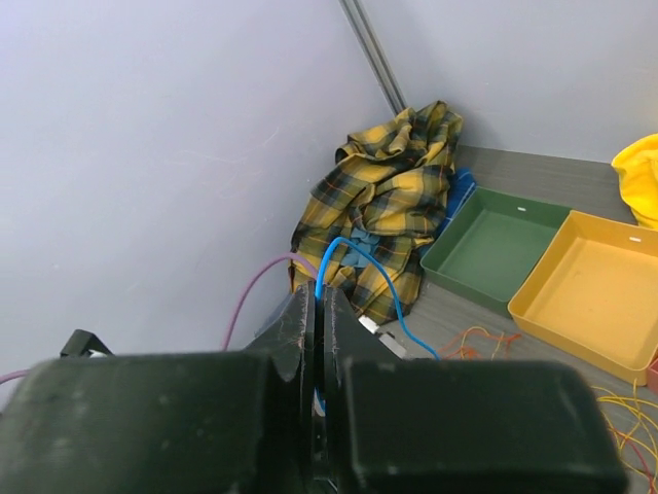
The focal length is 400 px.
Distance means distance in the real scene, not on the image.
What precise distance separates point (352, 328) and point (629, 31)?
68.3 cm

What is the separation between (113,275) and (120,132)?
0.825ft

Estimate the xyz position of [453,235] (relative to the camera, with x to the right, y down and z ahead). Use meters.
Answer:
(0.236, -0.022, 0.771)

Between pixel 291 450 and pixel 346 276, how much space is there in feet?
2.266

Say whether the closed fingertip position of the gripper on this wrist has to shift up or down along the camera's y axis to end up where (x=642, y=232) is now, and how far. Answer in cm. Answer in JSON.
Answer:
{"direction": "up", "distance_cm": 3.8}

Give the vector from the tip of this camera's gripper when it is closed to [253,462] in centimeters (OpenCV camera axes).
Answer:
(-0.4, 0.1, -11.5)

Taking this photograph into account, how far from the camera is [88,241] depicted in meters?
0.679

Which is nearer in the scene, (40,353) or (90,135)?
(90,135)

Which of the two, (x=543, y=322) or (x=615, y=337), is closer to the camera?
(x=615, y=337)

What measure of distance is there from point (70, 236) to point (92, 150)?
14.6 centimetres

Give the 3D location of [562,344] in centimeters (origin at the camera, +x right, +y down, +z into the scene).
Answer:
(32.3, 13.6, 55.5)

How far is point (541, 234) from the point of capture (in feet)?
2.337

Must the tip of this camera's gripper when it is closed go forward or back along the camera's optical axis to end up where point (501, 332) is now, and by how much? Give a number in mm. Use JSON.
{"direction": "forward", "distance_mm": 492}

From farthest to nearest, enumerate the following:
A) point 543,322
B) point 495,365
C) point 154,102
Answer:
point 154,102 → point 543,322 → point 495,365

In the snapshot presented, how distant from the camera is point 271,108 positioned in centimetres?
80.6

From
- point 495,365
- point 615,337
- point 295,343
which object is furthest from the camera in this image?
point 615,337

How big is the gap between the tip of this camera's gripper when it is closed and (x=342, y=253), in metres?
0.673

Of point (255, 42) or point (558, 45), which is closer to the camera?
point (558, 45)

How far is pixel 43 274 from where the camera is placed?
2.141 ft

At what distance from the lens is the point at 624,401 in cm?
50.6

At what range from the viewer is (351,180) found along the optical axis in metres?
0.775

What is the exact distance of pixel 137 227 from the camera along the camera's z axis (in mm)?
720

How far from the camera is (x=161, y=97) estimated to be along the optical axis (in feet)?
2.229

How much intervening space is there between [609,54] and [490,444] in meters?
0.745

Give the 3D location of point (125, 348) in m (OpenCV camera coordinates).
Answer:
(-0.396, 0.197, 0.773)

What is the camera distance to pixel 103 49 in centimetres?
61.1

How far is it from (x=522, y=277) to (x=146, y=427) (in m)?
0.734
